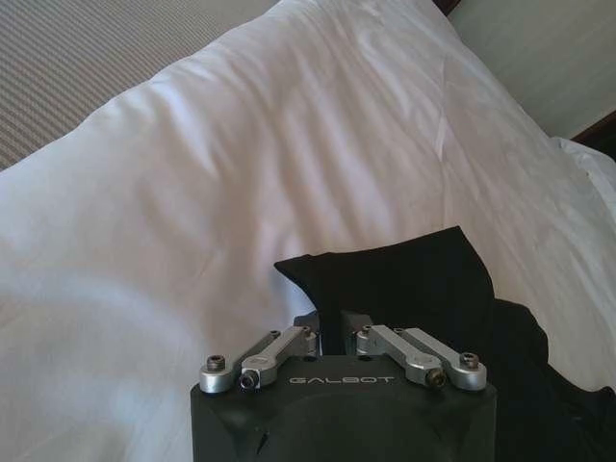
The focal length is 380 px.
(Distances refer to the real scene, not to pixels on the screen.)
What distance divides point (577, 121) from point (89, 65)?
369.0cm

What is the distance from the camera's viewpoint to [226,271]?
219mm

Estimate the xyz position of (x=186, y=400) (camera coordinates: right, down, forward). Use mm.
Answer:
(-56, 74, 171)

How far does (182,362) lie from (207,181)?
120mm

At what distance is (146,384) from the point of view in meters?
0.165

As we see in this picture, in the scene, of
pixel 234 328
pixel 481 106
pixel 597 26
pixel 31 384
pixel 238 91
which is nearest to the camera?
pixel 31 384

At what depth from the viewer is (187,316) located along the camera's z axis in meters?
0.191

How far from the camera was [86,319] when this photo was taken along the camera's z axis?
0.165 metres

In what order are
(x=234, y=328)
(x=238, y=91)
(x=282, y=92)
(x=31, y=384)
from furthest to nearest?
1. (x=282, y=92)
2. (x=238, y=91)
3. (x=234, y=328)
4. (x=31, y=384)

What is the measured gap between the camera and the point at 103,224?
19.2 cm

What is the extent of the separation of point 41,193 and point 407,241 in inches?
10.89

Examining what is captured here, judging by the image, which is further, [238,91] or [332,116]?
[332,116]

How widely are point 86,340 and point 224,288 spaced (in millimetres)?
72

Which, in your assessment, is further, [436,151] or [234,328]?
[436,151]

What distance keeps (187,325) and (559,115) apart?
3.757m

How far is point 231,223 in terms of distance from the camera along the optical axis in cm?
24.2

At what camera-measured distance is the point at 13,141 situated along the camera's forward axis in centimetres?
36.5

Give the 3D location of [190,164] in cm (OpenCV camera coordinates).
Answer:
(-7.9, -4.8, 24.9)

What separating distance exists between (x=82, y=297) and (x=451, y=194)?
395mm

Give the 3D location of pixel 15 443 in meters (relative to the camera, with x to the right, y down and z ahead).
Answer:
(-0.104, 0.073, 0.133)

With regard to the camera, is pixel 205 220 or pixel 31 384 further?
pixel 205 220

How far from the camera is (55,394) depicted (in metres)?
0.145

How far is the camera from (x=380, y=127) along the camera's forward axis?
1.520 feet
